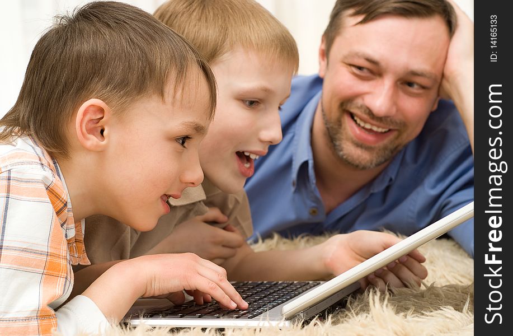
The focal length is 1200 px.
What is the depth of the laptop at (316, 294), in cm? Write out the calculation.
Endpoints: (124, 323), (473, 206)
Real span ≈ 35.1 cm
Span in pixels = sqrt((473 - 124)^2 + (323 - 206)^2) = 368 px
Depth = focal length * real span / span in pixels = 1200 * 35.1 / 368 = 114.5 cm
